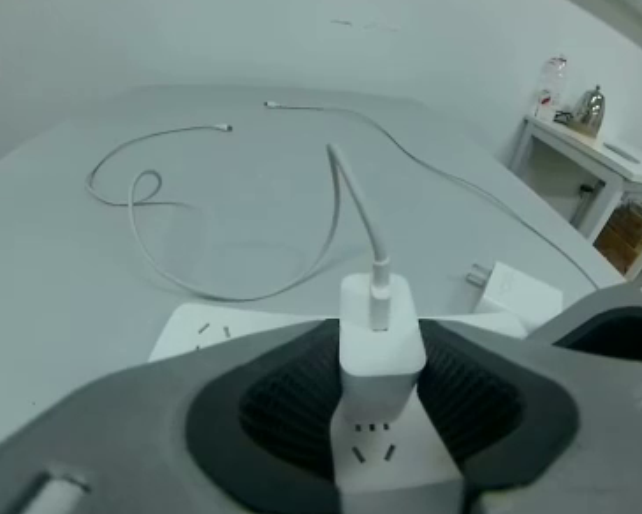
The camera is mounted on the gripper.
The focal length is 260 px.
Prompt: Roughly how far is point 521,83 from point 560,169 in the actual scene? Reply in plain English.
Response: That's roughly 20.7 inches.

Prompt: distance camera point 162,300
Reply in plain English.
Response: 7.8 inches or so.

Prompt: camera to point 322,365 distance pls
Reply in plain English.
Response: It's 3.6 inches away.

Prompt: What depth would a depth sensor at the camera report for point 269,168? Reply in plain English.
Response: It's about 13.9 inches away.

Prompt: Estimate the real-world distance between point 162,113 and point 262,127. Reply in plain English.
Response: 10.6 inches

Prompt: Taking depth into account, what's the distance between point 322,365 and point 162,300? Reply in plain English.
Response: approx 6.3 inches

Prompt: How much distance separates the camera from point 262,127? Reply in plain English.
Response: Roughly 18.6 inches.

